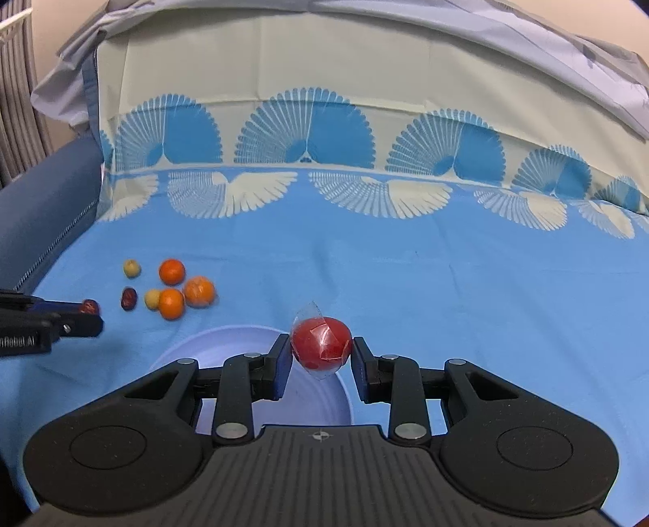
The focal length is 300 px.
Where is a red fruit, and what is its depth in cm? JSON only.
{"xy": [321, 343], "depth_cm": 14.1}
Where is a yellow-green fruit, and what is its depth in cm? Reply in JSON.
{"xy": [152, 299], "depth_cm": 33.6}
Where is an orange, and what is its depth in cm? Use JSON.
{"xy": [172, 300], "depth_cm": 32.5}
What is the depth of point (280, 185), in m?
0.55
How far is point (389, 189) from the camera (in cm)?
54.2
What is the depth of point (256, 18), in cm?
41.6
